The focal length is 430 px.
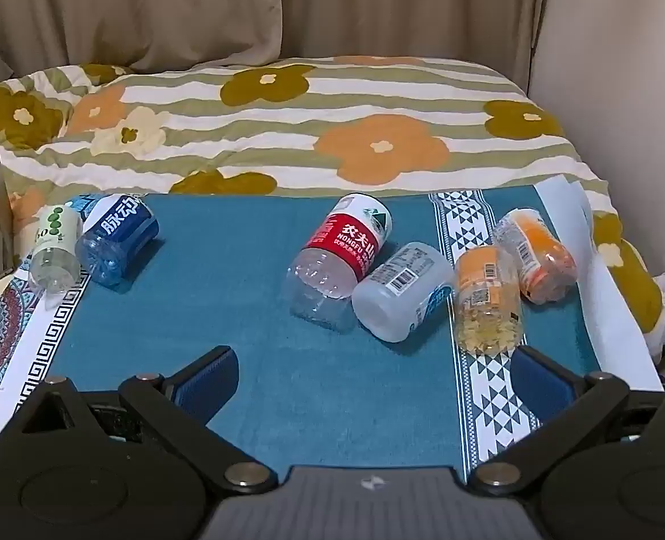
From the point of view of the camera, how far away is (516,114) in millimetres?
948

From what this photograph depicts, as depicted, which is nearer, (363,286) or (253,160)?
(363,286)

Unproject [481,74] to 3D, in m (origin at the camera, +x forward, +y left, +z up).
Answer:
(1.163, -0.454, 0.607)

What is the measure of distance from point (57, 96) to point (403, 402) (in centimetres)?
147.1

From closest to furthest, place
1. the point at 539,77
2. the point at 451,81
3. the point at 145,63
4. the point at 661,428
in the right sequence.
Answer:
the point at 661,428
the point at 451,81
the point at 539,77
the point at 145,63

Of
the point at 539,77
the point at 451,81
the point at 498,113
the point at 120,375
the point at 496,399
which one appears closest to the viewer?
the point at 496,399

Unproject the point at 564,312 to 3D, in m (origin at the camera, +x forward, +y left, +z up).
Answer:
(0.356, -0.216, -0.042)

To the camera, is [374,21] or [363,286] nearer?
[363,286]

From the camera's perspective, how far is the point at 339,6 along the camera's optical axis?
1.217 m

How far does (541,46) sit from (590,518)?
1.476 meters

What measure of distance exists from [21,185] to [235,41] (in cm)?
81.2

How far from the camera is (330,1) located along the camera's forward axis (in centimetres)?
120.7

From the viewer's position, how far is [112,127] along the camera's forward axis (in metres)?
1.037

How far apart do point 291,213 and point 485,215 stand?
219 mm

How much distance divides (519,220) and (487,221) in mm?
78

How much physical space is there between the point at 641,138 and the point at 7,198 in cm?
143.7

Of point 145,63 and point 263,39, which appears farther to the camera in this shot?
point 145,63

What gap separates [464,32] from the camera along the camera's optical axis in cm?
125.4

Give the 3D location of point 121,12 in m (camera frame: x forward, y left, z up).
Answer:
(1.190, 0.785, 0.907)

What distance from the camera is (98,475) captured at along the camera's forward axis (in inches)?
2.15

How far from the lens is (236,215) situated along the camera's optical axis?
47.6 centimetres

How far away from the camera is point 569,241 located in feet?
1.305

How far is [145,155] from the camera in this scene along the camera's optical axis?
93.4cm
